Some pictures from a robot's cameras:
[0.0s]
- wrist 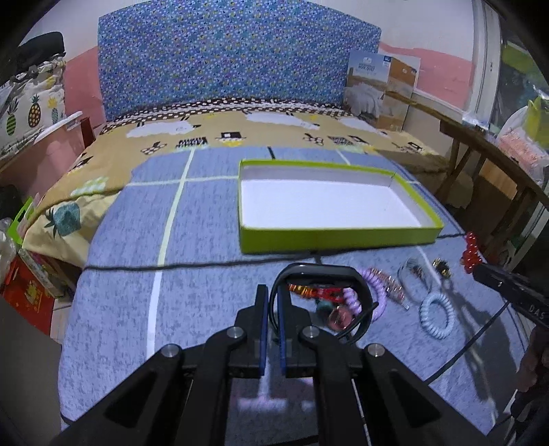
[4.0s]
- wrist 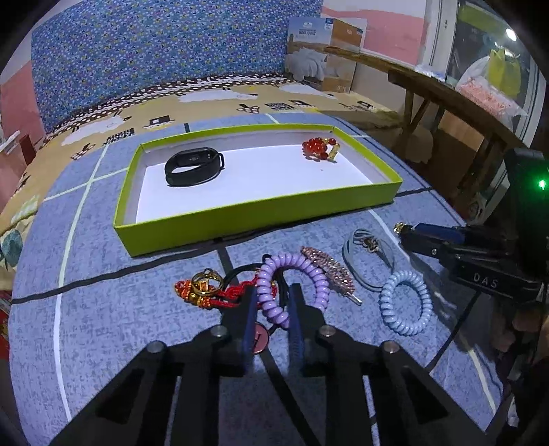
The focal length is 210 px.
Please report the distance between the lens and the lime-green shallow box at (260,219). The lime-green shallow box at (260,219) sits 16.3 cm from the camera.
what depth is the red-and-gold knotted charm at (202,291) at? Relative to the camera, the red-and-gold knotted charm at (202,291) sits at a depth of 12.4 cm.
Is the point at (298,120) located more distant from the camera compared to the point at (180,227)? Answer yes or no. Yes
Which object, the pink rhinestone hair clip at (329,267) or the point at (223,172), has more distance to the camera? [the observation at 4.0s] Of the pink rhinestone hair clip at (329,267) and the point at (223,172), the more distant from the viewpoint is the point at (223,172).
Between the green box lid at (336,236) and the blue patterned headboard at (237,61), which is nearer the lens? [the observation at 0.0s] Looking at the blue patterned headboard at (237,61) and the green box lid at (336,236), the camera sits closer to the green box lid.
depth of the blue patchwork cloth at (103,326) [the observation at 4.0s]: The picture puts the blue patchwork cloth at (103,326) at a depth of 10.1 cm.
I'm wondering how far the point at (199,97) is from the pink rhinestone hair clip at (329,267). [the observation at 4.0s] From the pink rhinestone hair clip at (329,267) to the point at (199,97) it is 91.5 cm.
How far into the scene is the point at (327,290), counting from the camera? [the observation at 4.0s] Looking through the camera, the point at (327,290) is about 13.5 cm away.
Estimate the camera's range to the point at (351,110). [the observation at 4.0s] The point at (351,110) lies at roughly 75.5 cm from the camera.
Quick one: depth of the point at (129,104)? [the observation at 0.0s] The point at (129,104) is at a depth of 90.2 cm.
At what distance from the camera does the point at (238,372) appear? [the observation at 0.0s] The point at (238,372) appears at a camera distance of 6.2 cm.
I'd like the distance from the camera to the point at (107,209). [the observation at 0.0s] The point at (107,209) is at a depth of 38.3 cm.
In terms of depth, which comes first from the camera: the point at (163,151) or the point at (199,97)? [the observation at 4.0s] Out of the point at (163,151) and the point at (199,97), closest to the camera is the point at (163,151).
